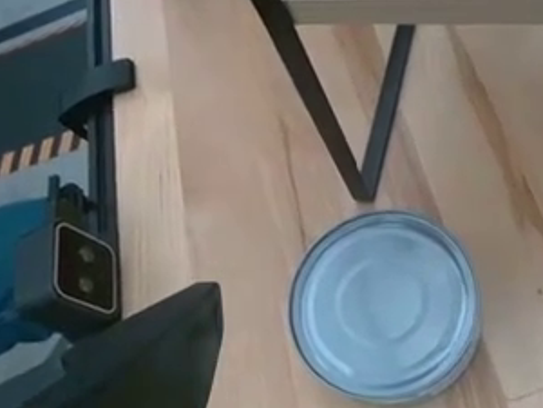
Query: camera-to-blue-topped tin @ column 384, row 309 minus camera-to-spot at column 140, row 388?
Result: about 17.3 centimeters
Query: Work out how far the spot at column 397, row 332 is from the camera's viewpoint.
Result: about 24.4 centimeters
Query: Camera distance of the spot at column 466, row 330?
Result: about 23.2 centimeters
Query: Please tell me the depth of the spot at column 337, row 291 as seen from the camera.
Result: about 26.0 centimeters
Query: What's the length of the vector from the spot at column 294, row 383 to the blue-topped tin @ column 384, row 309?
Result: about 6.6 centimeters
Query: Along the viewing direction, how far away is the spot at column 294, row 383?
Result: about 28.5 centimeters
Query: What's the depth of the spot at column 464, row 202 in this frame?
Result: about 29.2 centimeters
